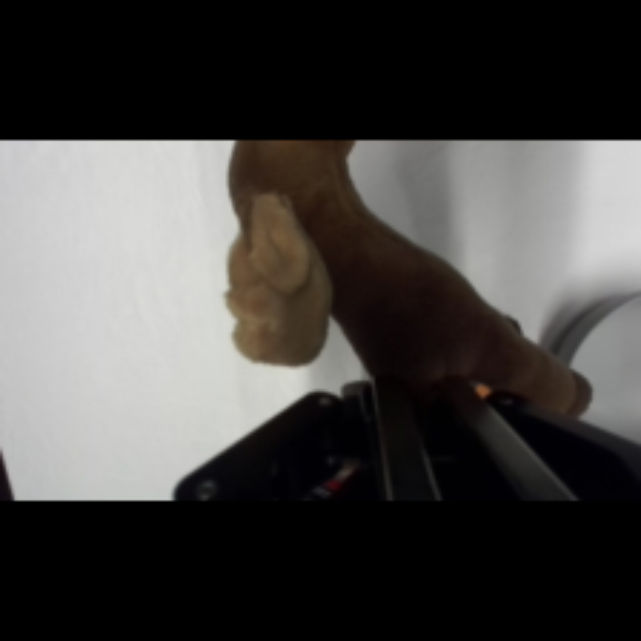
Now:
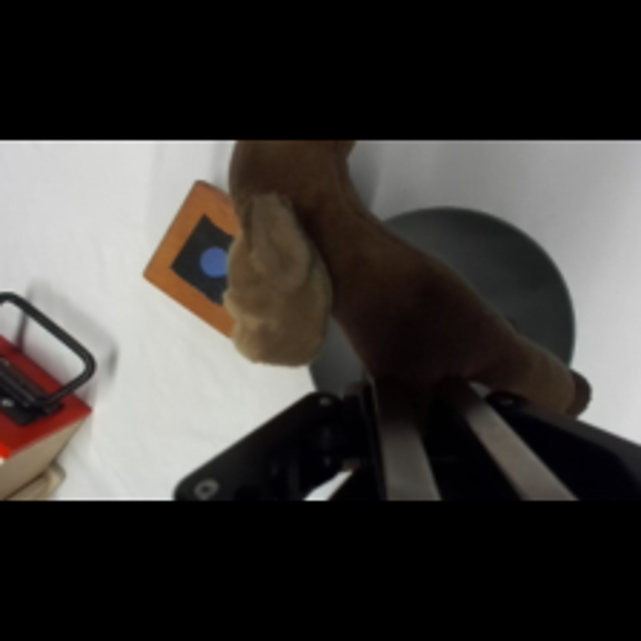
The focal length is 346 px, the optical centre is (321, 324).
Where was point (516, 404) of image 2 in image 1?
on the gripper
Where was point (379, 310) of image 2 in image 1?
moved
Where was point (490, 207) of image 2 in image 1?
out of view
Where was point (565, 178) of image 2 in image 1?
out of view
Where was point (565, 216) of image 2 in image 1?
out of view
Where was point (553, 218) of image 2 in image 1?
out of view
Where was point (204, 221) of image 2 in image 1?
hidden
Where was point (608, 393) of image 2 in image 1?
out of view
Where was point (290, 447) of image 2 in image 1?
on the gripper
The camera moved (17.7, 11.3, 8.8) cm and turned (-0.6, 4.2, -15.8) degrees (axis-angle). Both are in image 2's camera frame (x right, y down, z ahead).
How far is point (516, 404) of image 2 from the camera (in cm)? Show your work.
In image 1: it moves with the camera, so can't triangulate
Estimated depth: about 10.3 cm
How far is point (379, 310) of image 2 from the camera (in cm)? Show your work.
In image 1: it moved, so can't triangulate
Estimated depth: about 12.6 cm
